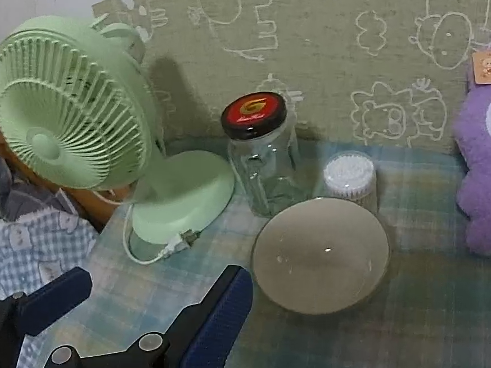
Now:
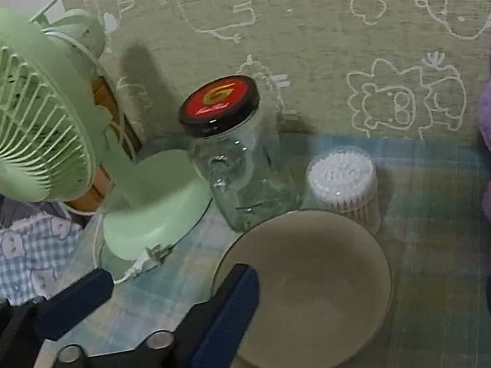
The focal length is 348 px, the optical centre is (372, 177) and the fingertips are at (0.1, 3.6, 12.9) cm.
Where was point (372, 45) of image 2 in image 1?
[373, 71]
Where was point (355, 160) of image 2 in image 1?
[359, 161]
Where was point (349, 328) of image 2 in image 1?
[357, 283]
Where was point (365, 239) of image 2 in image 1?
[370, 222]
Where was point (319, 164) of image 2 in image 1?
[331, 164]
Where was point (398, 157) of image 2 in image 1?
[391, 160]
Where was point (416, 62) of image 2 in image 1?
[407, 85]
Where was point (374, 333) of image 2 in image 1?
[374, 289]
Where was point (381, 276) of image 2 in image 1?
[380, 250]
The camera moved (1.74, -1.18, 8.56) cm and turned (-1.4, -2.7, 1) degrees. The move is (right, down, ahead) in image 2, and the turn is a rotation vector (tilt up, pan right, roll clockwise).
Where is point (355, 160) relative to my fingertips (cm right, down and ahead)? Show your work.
Match in image 1: (359, 161)
Lens distortion: small
Without the rotation = (359, 161) rotated by (1.4, 2.7, -1) degrees = (375, 153)
Disparity in x = 375 − 355 = 20 px
Pixels from centre = 375 − 372 = 3 px
Depth = (focal length × move right − pixels from centre × move ahead) / disparity = (348 × 1.74 − 3 × 8.56) / 20 = (605.52 − 25.68) / 20 = 579.84 / 20 = 29.0 cm
Right of the camera = (x − centre x) × depth / focal length = (355 − 372) × 29.0 / 348 = -1.4 cm
Down from the camera = (y − centre y) × depth / focal length = (160 − 177) × 29.0 / 348 = -1.4 cm
Offset = (right, down, depth) − fingertips = (-1.4, -1.4, 29.0) − (0.1, 3.6, 12.9) = (-1.5, -5.0, 16.1) cm
Between the fingers? no
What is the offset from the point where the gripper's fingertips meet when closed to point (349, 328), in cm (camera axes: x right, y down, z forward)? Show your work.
Match in image 1: (357, 283)
Lens distortion: too large to triangulate
Estimated depth ≈ 20.5 cm
Right of the camera ≈ -1.4 cm
Down from the camera ≈ 9.6 cm
Offset = (right, down, depth) − fingertips = (-1.4, 9.6, 20.5) − (0.1, 3.6, 12.9) = (-1.5, 6.0, 7.6) cm
Between the fingers? no
